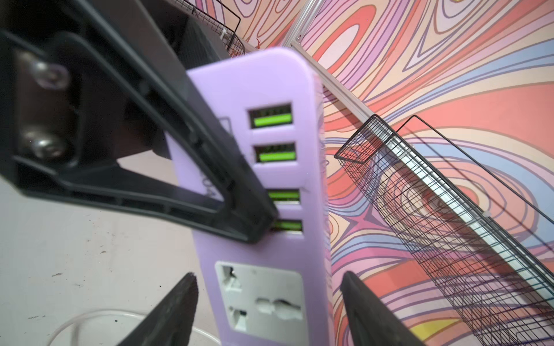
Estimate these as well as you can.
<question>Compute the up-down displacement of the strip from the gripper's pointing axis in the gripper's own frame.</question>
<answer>Up 7.5 cm.</answer>
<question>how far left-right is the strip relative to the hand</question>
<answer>Left 0.2 cm.</answer>
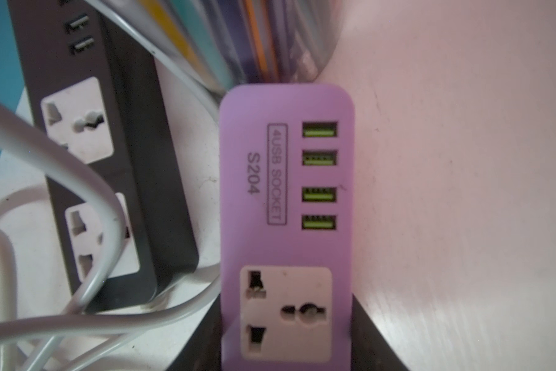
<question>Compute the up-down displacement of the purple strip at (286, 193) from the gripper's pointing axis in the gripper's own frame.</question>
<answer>Up 5.5 cm.</answer>
